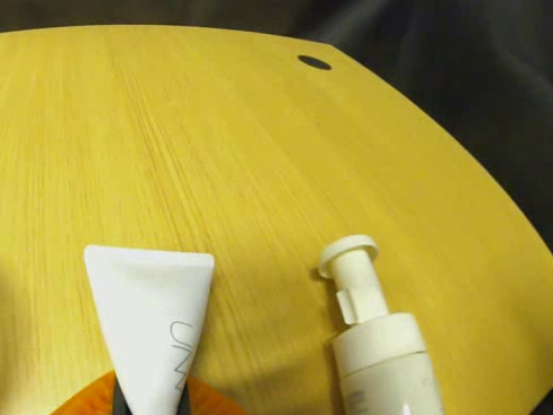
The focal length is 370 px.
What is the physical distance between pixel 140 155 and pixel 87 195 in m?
0.060

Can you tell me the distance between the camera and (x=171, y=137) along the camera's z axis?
0.280 meters

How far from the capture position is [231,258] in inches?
8.25

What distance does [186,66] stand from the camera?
0.402 m

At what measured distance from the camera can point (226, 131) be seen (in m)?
0.310

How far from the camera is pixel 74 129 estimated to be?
0.828ft

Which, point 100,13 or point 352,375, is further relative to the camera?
point 100,13

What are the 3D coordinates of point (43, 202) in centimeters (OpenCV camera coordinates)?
(-14.2, -0.5, 19.0)

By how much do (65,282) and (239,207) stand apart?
0.126 m

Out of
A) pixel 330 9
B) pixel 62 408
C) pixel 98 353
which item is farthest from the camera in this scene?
pixel 330 9

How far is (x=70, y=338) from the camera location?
13.8 centimetres

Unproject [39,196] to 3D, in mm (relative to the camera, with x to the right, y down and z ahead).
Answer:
(-148, -10, 192)

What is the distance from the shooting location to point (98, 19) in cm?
46.5

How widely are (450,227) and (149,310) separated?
293 mm

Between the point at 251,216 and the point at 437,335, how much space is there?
0.527ft

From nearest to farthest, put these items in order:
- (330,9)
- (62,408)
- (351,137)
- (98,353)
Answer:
(62,408), (98,353), (351,137), (330,9)

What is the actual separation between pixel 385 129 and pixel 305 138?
14.2 cm

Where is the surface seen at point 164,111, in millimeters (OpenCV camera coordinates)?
(-97, -101, 307)

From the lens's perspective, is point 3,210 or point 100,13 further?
point 100,13

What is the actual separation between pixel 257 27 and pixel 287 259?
1.812ft

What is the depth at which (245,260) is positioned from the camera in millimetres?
212

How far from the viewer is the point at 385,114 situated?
46.8 centimetres
